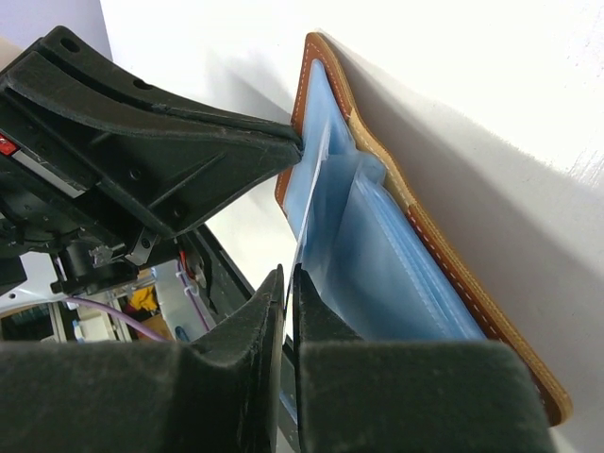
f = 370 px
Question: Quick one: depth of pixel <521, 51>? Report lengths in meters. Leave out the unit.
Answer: 0.096

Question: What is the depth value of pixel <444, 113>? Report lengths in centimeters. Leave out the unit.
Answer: 12.0

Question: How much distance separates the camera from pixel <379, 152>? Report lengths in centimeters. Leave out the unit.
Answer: 13.3

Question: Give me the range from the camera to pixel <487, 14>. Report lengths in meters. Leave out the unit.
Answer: 0.100

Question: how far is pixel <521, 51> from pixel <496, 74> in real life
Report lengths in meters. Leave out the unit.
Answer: 0.008

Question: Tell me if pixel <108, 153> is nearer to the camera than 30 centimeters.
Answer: yes

